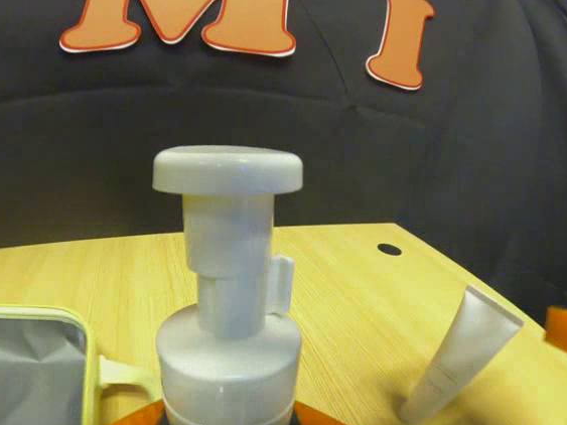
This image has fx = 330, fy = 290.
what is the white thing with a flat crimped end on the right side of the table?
It looks like a white squeeze tube.
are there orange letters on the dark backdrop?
Yes, there are orange letters along the top of it.
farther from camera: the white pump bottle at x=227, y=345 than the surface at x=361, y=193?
No
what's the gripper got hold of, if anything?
a white pump bottle
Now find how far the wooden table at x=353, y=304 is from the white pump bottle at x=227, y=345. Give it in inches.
About 16.8 inches
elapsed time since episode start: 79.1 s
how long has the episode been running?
79.1 s
